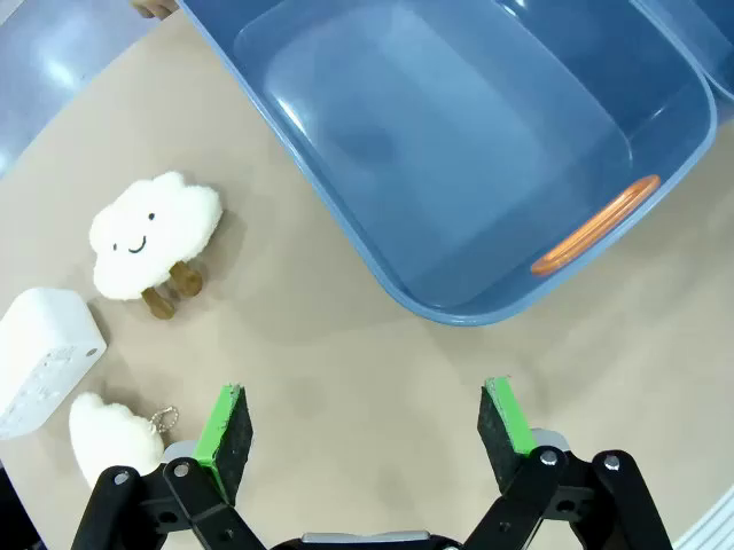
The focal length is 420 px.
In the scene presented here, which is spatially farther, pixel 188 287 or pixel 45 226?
pixel 45 226

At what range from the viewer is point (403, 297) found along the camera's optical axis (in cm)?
14.5

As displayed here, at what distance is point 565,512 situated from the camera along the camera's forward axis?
0.087 m

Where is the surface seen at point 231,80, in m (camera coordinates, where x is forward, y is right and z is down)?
(0.271, -0.100, -0.148)

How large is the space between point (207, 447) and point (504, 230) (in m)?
0.197

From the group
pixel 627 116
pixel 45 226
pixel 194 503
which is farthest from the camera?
pixel 45 226

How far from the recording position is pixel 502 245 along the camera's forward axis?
23.3 centimetres

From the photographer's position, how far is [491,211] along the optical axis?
0.774 ft

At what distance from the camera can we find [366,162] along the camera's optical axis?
9.77 inches

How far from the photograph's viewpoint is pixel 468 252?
23.4cm

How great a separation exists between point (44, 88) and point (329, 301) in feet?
6.791

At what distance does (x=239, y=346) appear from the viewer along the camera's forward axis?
246 mm

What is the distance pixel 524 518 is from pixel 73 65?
6.959 ft

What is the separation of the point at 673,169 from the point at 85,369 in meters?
0.376

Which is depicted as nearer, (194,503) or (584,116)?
(194,503)

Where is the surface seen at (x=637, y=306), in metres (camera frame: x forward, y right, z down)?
(0.224, 0.171, 0.016)

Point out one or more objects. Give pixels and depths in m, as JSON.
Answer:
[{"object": "white digital clock", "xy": [40, 361], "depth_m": 0.194}]

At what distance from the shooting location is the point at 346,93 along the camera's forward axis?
0.255 metres
